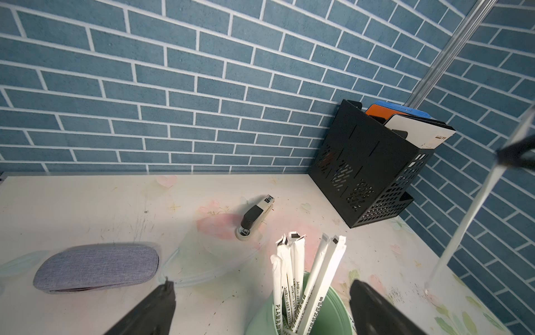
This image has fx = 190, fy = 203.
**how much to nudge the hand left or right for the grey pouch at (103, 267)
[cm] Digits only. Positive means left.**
26.2

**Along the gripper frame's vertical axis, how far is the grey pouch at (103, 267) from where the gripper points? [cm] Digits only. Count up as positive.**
-17.2

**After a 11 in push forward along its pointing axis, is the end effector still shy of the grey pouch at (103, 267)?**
No

